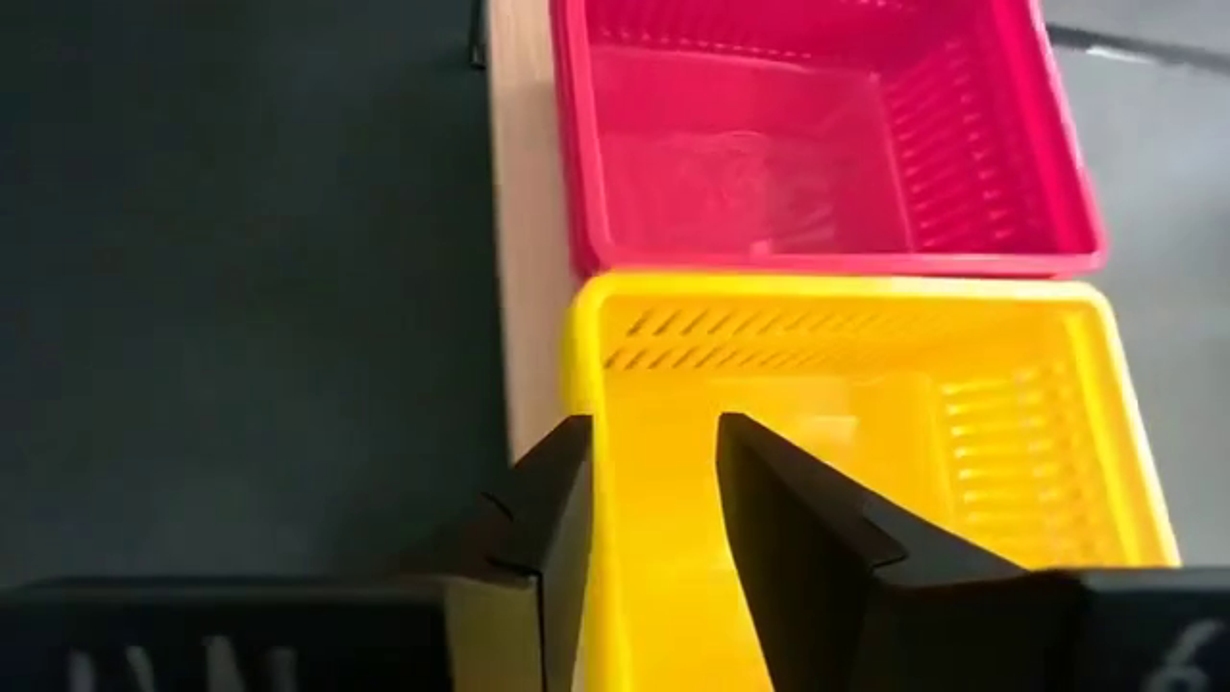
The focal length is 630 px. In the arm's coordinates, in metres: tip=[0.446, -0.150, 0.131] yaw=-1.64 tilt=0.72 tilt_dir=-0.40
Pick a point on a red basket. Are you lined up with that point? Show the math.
Red basket: at (810, 135)
Going straight down, the gripper lands at: (545, 503)
Gap right in the image ≈ 0.090 m
Gap up in the image ≈ 0.139 m
Image right, in the arm's axes = (cos(yaw), sin(yaw)) = (cos(-1.64), sin(-1.64)) = (-0.069, -0.998)
Image up, in the arm's axes = (-sin(yaw), cos(yaw)) = (0.998, -0.069)
Move = gap right × image right + gap up × image up = 0.090 × (-0.069, -0.998) + 0.139 × (0.998, -0.069) = (0.133, -0.099) m
Target = tip + move = (0.446, -0.150) + (0.133, -0.099) = (0.579, -0.249) m
Length of the move = √(0.133² + (-0.099)²) = 0.166 m
Lined up (within 0.02 m)? 0.166 ≥ 0.02, so no
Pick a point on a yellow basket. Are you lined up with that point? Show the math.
Yellow basket: at (946, 383)
Going straight down, the gripper lands at: (545, 503)
Gap right in the image ≈ 0.126 m
Gap up in the image ≈ 0.039 m
Image right, in the arm's axes = (cos(yaw), sin(yaw)) = (cos(-1.64), sin(-1.64)) = (-0.069, -0.998)
Image up, in the arm's axes = (-sin(yaw), cos(yaw)) = (0.998, -0.069)
Move = gap right × image right + gap up × image up = 0.126 × (-0.069, -0.998) + 0.039 × (0.998, -0.069) = (0.030, -0.128) m
Target = tip + move = (0.446, -0.150) + (0.030, -0.128) = (0.476, -0.278) m
Length of the move = √(0.030² + (-0.128)²) = 0.131 m
Lined up (within 0.02 m)? 0.131 ≥ 0.02, so no
